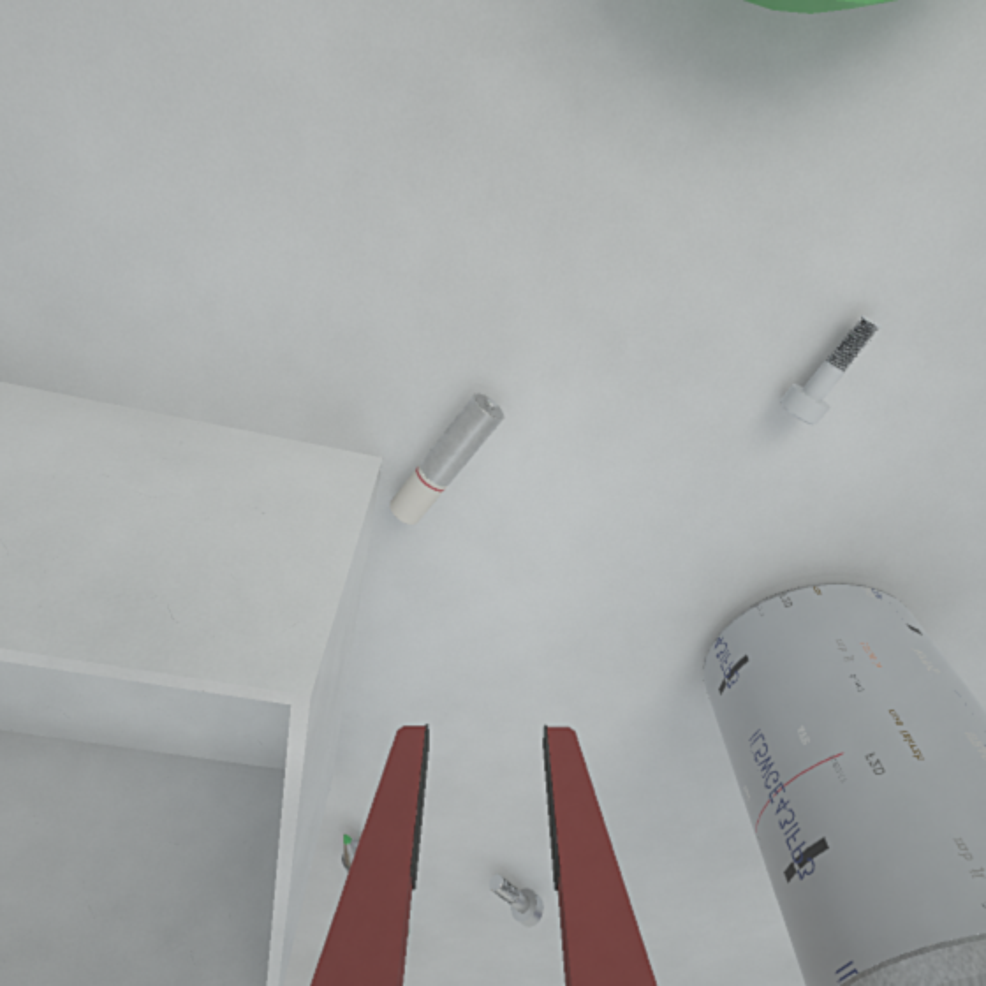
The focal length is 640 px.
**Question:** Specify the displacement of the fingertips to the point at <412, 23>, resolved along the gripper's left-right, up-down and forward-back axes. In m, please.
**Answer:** Left: 0.015 m, up: 0.115 m, forward: 0.085 m

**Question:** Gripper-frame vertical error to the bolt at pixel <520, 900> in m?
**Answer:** Down: 0.235 m

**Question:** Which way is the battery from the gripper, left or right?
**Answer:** Left

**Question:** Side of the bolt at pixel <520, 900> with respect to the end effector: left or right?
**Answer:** Right

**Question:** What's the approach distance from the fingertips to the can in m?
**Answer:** 0.018 m

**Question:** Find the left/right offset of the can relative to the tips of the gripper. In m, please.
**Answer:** Right: 0.091 m

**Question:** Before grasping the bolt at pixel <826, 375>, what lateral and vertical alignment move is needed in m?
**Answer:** Right: 0.088 m, up: 0.041 m

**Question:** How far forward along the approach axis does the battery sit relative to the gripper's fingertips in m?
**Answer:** 0.078 m

